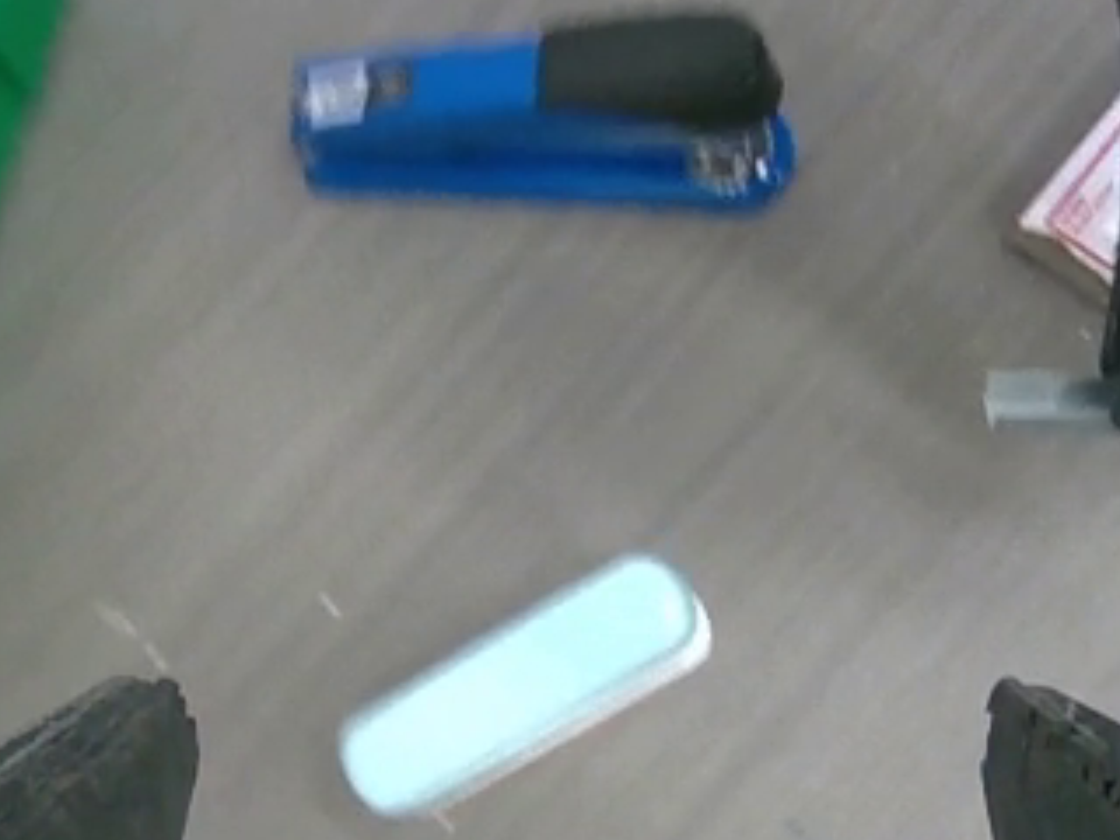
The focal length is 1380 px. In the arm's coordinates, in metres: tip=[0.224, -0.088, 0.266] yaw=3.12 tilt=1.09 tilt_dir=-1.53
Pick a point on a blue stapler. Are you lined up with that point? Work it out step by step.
Blue stapler: pixel (652, 113)
Spot straight below the gripper: (683, 792)
Offset right in the image ≈ -0.004 m
Offset up in the image ≈ 0.181 m
Image right, in the arm's axes = (cos(yaw), sin(yaw)) = (cos(3.12), sin(3.12)) = (-1.000, 0.022)
Image up, in the arm's axes = (-sin(yaw), cos(yaw)) = (-0.022, -1.000)
Move = offset right × image right + offset up × image up = -0.004 × (-1.000, 0.022) + 0.181 × (-0.022, -1.000) = (0.000, -0.181) m
Goal = tip + move = (0.224, -0.088) + (0.000, -0.181) = (0.224, -0.269) m
Length of the move = √(0.000² + (-0.181)²) = 0.181 m
Lined up (within 0.02 m)? 0.181 ≥ 0.02, so no
